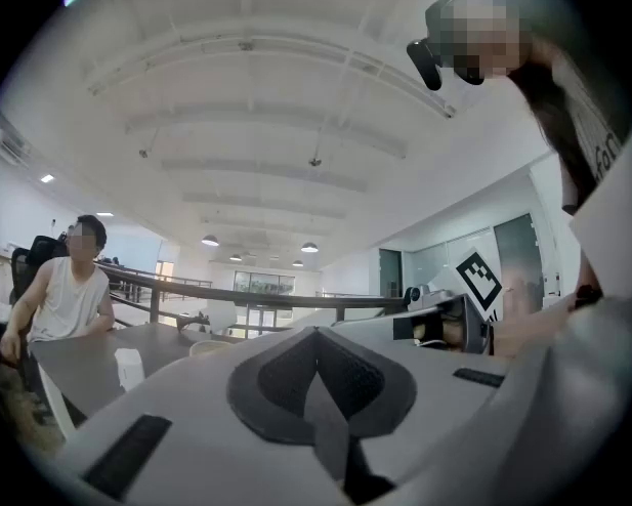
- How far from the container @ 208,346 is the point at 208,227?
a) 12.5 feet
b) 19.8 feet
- b
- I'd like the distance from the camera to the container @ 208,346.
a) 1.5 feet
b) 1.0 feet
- a
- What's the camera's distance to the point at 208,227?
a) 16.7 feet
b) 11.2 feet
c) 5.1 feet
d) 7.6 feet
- a
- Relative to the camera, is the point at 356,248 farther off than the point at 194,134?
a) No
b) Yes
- b
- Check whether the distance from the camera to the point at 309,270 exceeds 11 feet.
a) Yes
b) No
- a
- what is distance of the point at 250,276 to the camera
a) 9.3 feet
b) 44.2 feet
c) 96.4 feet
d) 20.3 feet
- d
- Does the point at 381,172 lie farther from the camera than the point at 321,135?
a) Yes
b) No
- a
